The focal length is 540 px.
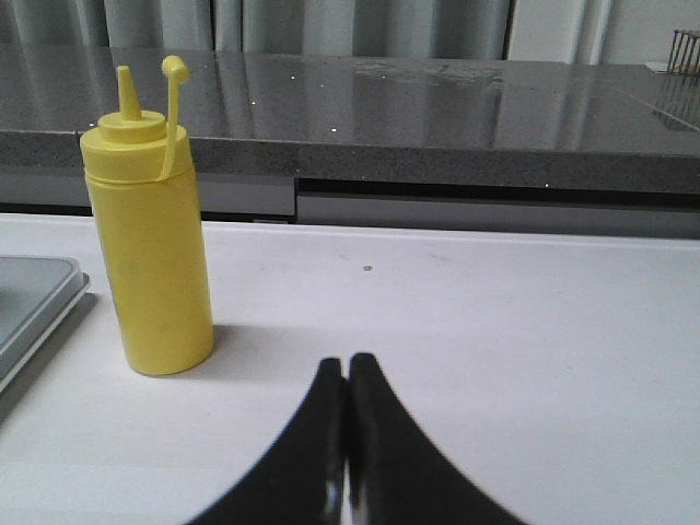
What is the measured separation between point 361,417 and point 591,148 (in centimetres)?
54.1

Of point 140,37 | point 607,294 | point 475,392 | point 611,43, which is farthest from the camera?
point 140,37

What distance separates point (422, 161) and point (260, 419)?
1.037 feet

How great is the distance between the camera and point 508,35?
3.535 ft

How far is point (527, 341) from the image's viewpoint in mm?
417

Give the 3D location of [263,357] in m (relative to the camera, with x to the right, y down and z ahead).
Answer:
(-0.061, 0.079, 0.396)

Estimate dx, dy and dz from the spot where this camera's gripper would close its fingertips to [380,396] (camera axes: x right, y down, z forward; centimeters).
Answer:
(0.3, -0.7, -2.3)

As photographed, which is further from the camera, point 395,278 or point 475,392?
point 395,278

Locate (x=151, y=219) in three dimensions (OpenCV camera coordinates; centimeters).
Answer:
(-11.5, -1.8, 31.8)

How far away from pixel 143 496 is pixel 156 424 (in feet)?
0.165

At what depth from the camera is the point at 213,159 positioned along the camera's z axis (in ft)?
1.853

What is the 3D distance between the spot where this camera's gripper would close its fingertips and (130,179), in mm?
237

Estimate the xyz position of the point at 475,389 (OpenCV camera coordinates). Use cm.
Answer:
(8.8, 9.6, 36.9)

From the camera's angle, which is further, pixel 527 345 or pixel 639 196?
pixel 639 196

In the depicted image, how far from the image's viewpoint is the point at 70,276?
42.0cm

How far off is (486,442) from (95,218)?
27.1cm

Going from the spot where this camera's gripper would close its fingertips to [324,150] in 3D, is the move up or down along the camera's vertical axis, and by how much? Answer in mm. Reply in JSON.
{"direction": "up", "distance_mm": 134}

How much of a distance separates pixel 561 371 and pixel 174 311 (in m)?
0.273

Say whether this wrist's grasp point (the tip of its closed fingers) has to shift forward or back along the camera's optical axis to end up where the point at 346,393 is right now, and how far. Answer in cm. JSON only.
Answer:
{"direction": "back", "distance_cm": 2.1}

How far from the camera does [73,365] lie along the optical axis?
380 mm

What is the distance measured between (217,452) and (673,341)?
1.144 ft

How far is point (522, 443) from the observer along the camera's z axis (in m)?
0.329

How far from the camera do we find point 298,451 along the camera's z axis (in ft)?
0.253

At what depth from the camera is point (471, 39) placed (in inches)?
43.07

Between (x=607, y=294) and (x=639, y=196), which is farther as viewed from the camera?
(x=639, y=196)

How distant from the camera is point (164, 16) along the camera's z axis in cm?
109.6

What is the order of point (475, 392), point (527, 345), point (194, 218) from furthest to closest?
1. point (527, 345)
2. point (475, 392)
3. point (194, 218)
